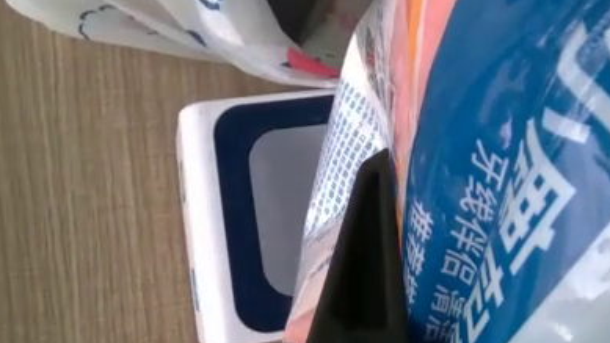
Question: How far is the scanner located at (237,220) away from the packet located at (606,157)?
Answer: approx. 6.0 inches

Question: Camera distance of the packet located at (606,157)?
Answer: approx. 1.9 inches

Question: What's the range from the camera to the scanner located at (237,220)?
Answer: approx. 7.5 inches

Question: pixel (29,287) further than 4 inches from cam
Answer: yep

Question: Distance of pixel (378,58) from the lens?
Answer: approx. 4.5 inches

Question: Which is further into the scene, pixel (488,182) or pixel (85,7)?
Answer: pixel (85,7)

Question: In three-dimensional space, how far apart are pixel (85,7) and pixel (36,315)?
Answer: approx. 5.3 inches

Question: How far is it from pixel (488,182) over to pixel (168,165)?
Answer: approx. 7.8 inches

